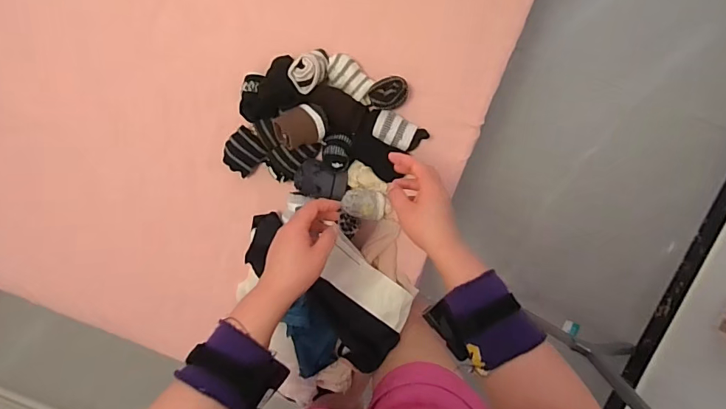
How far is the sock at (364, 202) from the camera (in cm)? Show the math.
Opposite edges: (341, 200), (387, 206)
Real size ≈ 7.9 cm
Size in the image = √((387 - 341)² + (206 - 200)²) = 46 px
Focal length ≈ 430 px
Distance = focal length · real size / size in the image = 430 · 7.9 / 46 = 73.8 cm
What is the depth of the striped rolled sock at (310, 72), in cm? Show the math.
Opposite edges: (291, 80), (327, 56)
Real size ≈ 7.2 cm
Size in the image = √((327 - 291)² + (80 - 56)²) = 43 px
Distance = focal length · real size / size in the image = 430 · 7.2 / 43 = 72.0 cm
